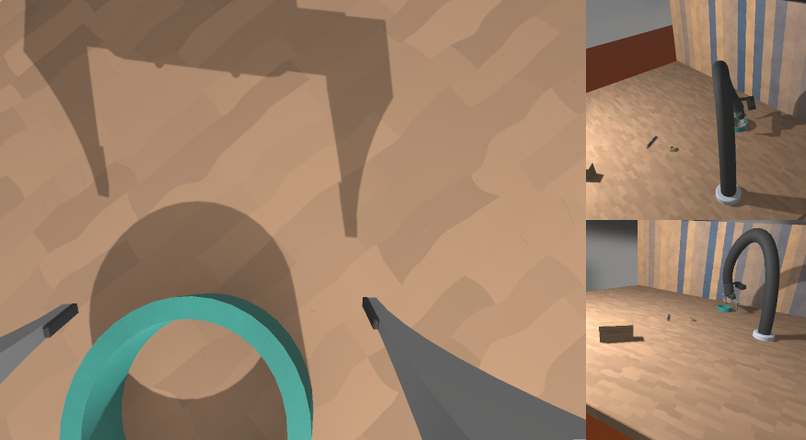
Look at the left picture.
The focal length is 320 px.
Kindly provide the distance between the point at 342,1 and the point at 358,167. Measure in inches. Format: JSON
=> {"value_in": 3.6}
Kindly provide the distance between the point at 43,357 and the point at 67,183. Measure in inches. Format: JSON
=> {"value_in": 3.3}
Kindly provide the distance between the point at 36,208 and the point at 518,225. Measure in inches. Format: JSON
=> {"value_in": 9.0}
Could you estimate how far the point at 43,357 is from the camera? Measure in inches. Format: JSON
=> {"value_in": 5.8}
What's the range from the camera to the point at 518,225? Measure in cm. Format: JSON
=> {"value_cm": 13.9}
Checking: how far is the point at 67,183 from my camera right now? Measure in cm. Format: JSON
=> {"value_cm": 16.1}
